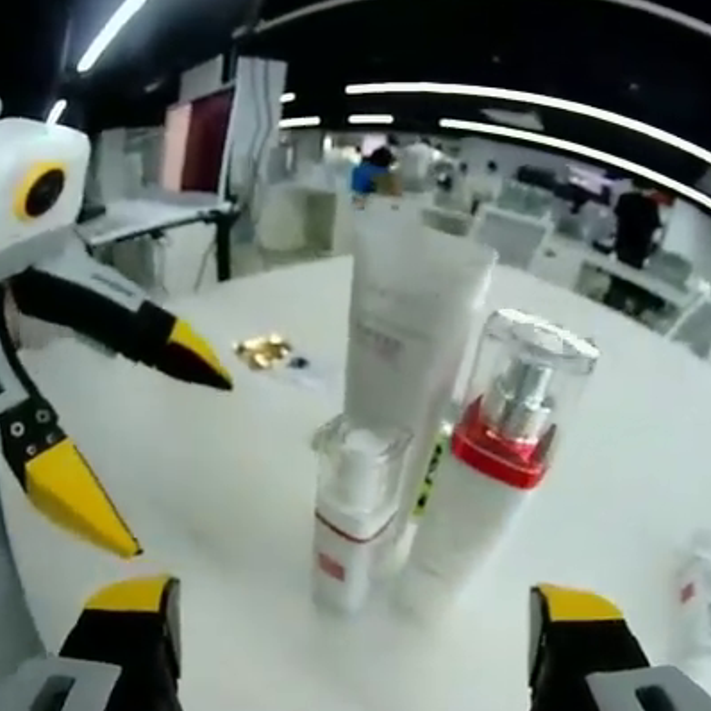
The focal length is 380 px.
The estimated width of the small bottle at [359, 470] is 0.03 meters.
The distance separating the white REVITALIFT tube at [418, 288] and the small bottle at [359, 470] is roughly 0.07 meters.
